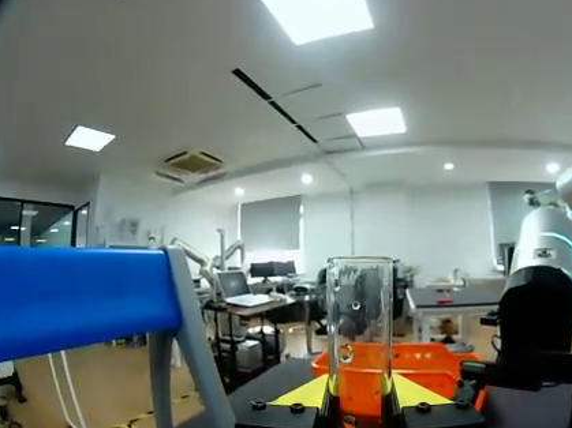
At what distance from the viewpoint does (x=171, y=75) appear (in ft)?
7.28

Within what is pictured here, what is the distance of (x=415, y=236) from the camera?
15.501 ft

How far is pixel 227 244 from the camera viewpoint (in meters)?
6.20

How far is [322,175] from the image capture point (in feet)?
15.58

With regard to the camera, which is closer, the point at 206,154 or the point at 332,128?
the point at 332,128

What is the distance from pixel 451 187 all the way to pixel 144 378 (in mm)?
5354

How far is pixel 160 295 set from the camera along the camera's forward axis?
0.733 ft

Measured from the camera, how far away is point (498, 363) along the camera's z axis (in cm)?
16.9

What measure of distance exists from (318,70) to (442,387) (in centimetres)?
245.9

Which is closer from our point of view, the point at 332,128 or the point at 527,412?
the point at 527,412

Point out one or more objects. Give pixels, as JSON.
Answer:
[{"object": "tube", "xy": [361, 379]}]

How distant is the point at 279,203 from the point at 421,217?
2.87 meters

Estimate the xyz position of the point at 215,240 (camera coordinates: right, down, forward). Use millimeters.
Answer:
(-1511, 509, 6009)

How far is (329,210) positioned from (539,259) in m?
5.38

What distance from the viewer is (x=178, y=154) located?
389.7 centimetres

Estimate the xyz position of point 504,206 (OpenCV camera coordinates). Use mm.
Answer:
(3796, -302, 4100)

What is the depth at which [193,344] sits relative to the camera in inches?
8.83

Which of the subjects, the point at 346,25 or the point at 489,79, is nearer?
the point at 346,25
